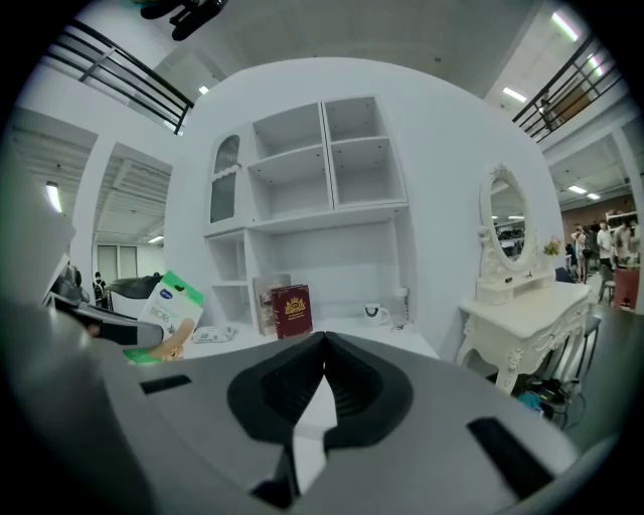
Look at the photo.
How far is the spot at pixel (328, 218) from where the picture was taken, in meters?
0.653 m
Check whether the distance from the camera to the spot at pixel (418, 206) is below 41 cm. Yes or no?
no
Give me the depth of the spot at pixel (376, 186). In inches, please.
30.9 in
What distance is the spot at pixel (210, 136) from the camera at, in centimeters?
102.5 cm
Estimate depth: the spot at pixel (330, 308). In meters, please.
0.829 m
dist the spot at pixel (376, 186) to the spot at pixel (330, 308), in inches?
28.9 in
